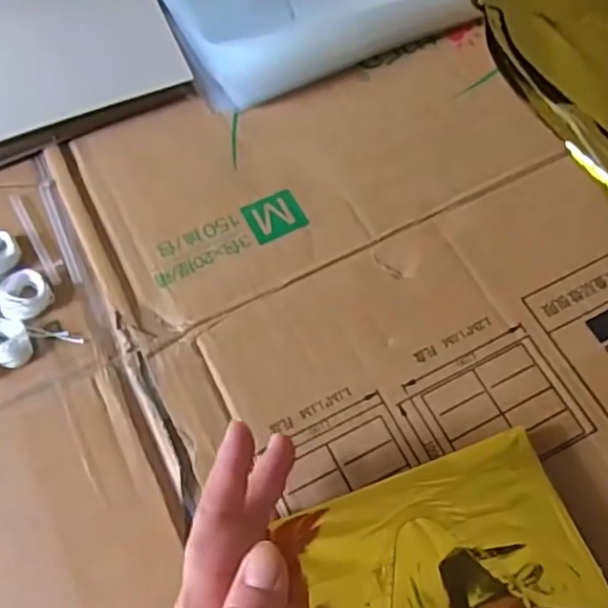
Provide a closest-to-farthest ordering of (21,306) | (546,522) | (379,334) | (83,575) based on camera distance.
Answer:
(546,522) → (83,575) → (379,334) → (21,306)

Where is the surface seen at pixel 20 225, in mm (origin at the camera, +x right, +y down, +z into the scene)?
(-176, -48, 463)

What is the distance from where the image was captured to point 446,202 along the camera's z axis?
1.387 feet

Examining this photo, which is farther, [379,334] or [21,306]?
[21,306]

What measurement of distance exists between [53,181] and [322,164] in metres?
0.178

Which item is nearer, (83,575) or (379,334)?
(83,575)

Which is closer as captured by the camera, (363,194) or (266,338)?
(266,338)

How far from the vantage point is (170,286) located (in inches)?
16.53

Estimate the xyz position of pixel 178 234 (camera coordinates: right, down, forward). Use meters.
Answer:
(-0.075, -0.041, 0.439)

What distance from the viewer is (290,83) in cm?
49.8

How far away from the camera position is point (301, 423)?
362mm

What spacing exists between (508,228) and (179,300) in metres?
0.200

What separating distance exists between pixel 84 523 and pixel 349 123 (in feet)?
0.981

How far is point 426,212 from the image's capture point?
1.382ft

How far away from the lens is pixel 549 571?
0.292m

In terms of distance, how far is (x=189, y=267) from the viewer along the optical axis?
0.425 meters

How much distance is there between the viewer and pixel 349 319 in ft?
1.279

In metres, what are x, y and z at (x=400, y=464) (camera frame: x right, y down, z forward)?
(0.050, 0.083, 0.342)

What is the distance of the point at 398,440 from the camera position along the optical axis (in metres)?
0.349

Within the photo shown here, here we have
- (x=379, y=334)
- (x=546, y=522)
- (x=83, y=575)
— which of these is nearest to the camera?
(x=546, y=522)

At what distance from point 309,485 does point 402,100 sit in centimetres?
27.4

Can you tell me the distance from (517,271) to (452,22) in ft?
0.704

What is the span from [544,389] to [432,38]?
0.284 m
